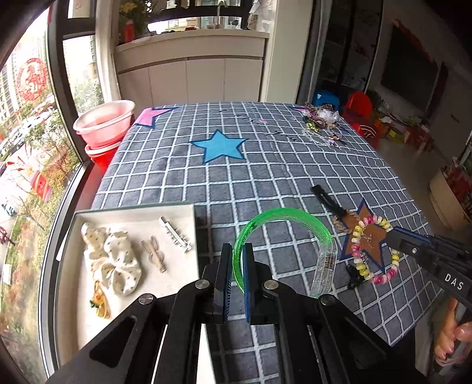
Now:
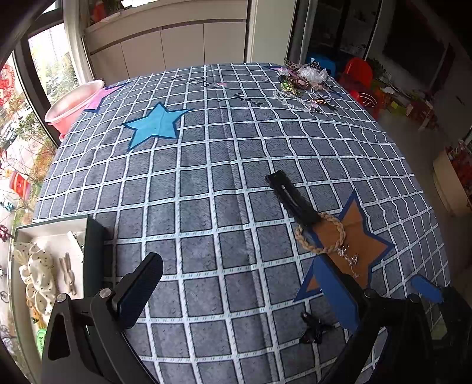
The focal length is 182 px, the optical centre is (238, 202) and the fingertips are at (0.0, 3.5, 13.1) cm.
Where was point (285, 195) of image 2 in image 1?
[323, 199]
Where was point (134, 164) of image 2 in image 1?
[214, 173]
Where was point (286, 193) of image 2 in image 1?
[324, 198]
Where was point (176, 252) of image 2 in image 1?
[263, 231]
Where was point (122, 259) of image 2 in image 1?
[218, 239]
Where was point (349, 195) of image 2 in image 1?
[360, 201]
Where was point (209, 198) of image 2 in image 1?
[278, 199]
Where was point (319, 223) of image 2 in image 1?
[345, 216]
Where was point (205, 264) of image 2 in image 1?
[284, 238]
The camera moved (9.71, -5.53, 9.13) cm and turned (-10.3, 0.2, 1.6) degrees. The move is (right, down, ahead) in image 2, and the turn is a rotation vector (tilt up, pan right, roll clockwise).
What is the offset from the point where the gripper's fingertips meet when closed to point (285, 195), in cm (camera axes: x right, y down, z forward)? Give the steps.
Same point in image 1: (323, 199)
Lens distortion: too large to triangulate
Depth by eye: about 20.3 cm
Right of the camera: about 5.4 cm
Down from the camera: about -0.7 cm
Offset = (right, down, depth) - fingertips = (5.4, -0.7, 20.3) - (0.0, 3.5, 13.1) = (5.4, -4.2, 7.2) cm
If I closed now, would that point be between the fingertips? no
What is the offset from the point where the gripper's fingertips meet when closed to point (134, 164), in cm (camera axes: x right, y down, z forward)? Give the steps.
Same point in image 1: (214, 173)
Lens distortion: too large to triangulate
Depth by eye: about 21.9 cm
Right of the camera: about -14.3 cm
Down from the camera: about -5.2 cm
Offset = (right, down, depth) - fingertips = (-14.3, -5.2, 21.9) - (0.0, 3.5, 13.1) = (-14.3, -8.7, 8.8) cm
If I closed now, would that point be between the fingertips? no
